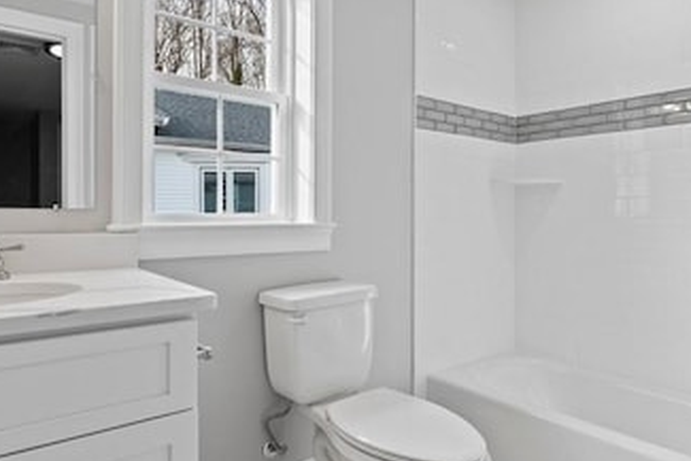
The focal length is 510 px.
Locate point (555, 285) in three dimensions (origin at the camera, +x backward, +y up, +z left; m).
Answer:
(-2.67, -0.27, -1.05)

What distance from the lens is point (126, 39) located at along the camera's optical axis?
1454 millimetres

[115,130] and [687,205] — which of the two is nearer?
[115,130]

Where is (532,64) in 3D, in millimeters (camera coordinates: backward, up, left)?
(-2752, 891, -981)

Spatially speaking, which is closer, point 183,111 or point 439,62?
point 183,111

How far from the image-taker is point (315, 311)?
1749 mm

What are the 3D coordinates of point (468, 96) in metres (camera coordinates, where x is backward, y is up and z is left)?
(-2.56, 0.68, -0.60)

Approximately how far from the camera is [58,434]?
33.9 inches

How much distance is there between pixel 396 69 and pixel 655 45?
3.80 feet

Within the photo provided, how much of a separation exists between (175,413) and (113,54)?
3.45 feet

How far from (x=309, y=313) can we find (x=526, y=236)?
1522 mm

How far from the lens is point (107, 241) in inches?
55.7

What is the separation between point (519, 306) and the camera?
282cm

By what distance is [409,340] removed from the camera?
2.32 meters

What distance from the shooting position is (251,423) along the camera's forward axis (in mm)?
1803

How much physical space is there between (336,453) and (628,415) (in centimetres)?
144

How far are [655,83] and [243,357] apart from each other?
6.95ft

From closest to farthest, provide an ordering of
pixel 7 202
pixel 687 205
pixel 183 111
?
pixel 7 202 < pixel 183 111 < pixel 687 205

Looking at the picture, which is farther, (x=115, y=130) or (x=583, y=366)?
(x=583, y=366)

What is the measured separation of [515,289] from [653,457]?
46.5 inches

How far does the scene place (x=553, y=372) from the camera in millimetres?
2602

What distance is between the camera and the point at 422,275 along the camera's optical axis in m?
2.36

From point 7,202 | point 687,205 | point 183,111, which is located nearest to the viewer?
point 7,202
